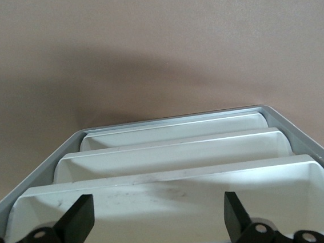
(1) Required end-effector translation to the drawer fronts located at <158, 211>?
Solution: 0.3 cm left, 2.1 cm down, 1.8 cm forward
